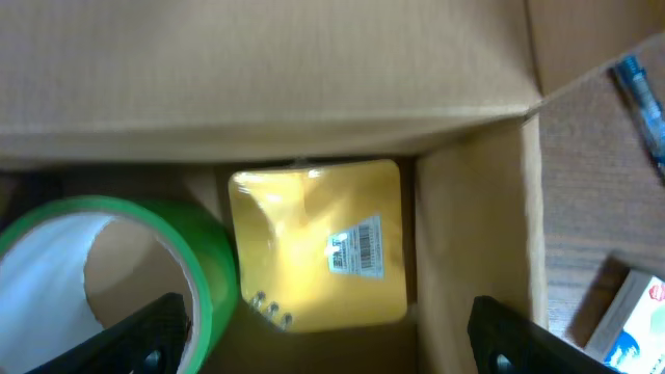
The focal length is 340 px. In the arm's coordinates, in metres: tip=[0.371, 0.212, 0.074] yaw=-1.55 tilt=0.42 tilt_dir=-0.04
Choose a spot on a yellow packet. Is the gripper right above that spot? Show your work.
Yellow packet: pixel (323, 255)
Where the gripper would land: (326, 260)
Error right in the picture ≈ -0.002 m
Error up in the picture ≈ 0.002 m
Picture right, in the arm's axes = (cos(yaw), sin(yaw)) = (cos(-1.55), sin(-1.55)) = (0.021, -1.000)
Picture up, in the arm's axes = (-sin(yaw), cos(yaw)) = (1.000, 0.021)
Move = error right × picture right + error up × picture up = -0.002 × (0.021, -1.000) + 0.002 × (1.000, 0.021) = (0.002, 0.002) m
New position = tip + move = (0.371, 0.212) + (0.002, 0.002) = (0.373, 0.214) m
Length of the move = √(0.002² + 0.002²) = 0.003 m
Lined up (within 0.02 m)? 0.003 < 0.02, so yes
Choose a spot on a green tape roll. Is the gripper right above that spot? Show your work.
Green tape roll: pixel (213, 271)
Where the gripper would land: (326, 260)
Error right in the picture ≈ -0.047 m
Error up in the picture ≈ -0.001 m
Picture right, in the arm's axes = (cos(yaw), sin(yaw)) = (cos(-1.55), sin(-1.55)) = (0.021, -1.000)
Picture up, in the arm's axes = (-sin(yaw), cos(yaw)) = (1.000, 0.021)
Move = error right × picture right + error up × picture up = -0.047 × (0.021, -1.000) + (-0.001) × (1.000, 0.021) = (-0.002, 0.047) m
New position = tip + move = (0.371, 0.212) + (-0.002, 0.047) = (0.369, 0.259) m
Length of the move = √((-0.002)² + 0.047²) = 0.047 m
Lined up (within 0.02 m)? 0.047 ≥ 0.02, so no
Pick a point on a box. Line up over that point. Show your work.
Box: pixel (473, 239)
Where the gripper would land: (326, 260)
Error right in the picture ≈ 0.048 m
Error up in the picture ≈ 0.017 m
Picture right, in the arm's axes = (cos(yaw), sin(yaw)) = (cos(-1.55), sin(-1.55)) = (0.021, -1.000)
Picture up, in the arm's axes = (-sin(yaw), cos(yaw)) = (1.000, 0.021)
Move = error right × picture right + error up × picture up = 0.048 × (0.021, -1.000) + 0.017 × (1.000, 0.021) = (0.018, -0.048) m
New position = tip + move = (0.371, 0.212) + (0.018, -0.048) = (0.389, 0.164) m
Length of the move = √(0.018² + (-0.048)²) = 0.051 m
Lined up to begin with (within 0.02 m)? 0.051 ≥ 0.02, so no
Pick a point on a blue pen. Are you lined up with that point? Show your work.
Blue pen: pixel (639, 88)
Where the gripper would land: (326, 260)
Error right in the picture ≈ 0.163 m
Error up in the picture ≈ 0.086 m
Picture right, in the arm's axes = (cos(yaw), sin(yaw)) = (cos(-1.55), sin(-1.55)) = (0.021, -1.000)
Picture up, in the arm's axes = (-sin(yaw), cos(yaw)) = (1.000, 0.021)
Move = error right × picture right + error up × picture up = 0.163 × (0.021, -1.000) + 0.086 × (1.000, 0.021) = (0.089, -0.161) m
New position = tip + move = (0.371, 0.212) + (0.089, -0.161) = (0.460, 0.051) m
Length of the move = √(0.089² + (-0.161)²) = 0.184 m
Lined up (within 0.02 m)? 0.184 ≥ 0.02, so no
